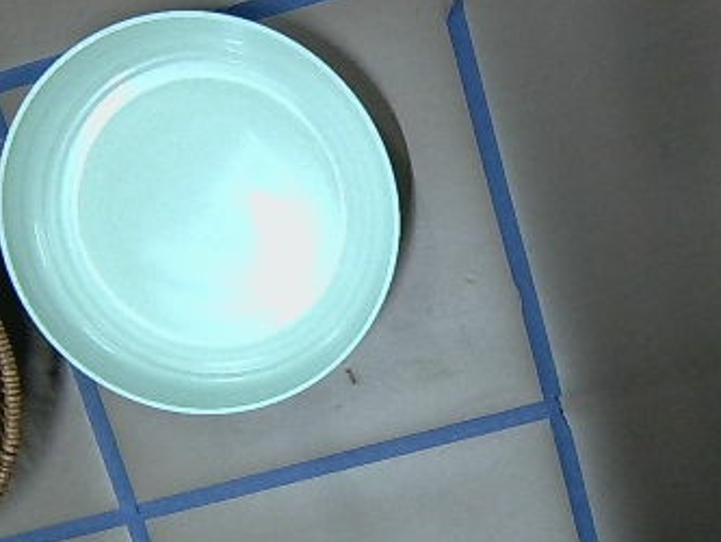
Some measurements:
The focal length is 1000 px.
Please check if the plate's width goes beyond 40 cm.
Nope
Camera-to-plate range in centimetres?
Approximately 50.7 cm
